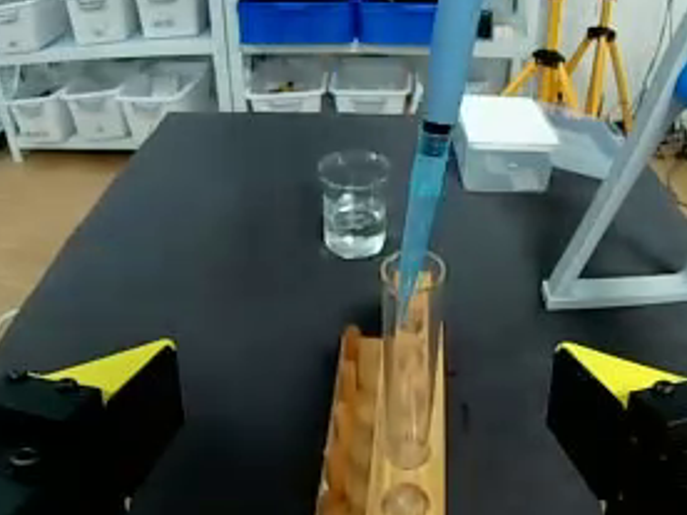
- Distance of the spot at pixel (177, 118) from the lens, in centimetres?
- 75.1 cm
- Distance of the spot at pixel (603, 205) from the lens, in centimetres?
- 36.9 cm
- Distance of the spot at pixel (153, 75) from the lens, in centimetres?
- 209.6 cm
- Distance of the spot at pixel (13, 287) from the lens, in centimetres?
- 154.5 cm
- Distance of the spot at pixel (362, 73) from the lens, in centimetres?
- 210.4 cm
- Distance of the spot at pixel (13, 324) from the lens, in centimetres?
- 41.6 cm
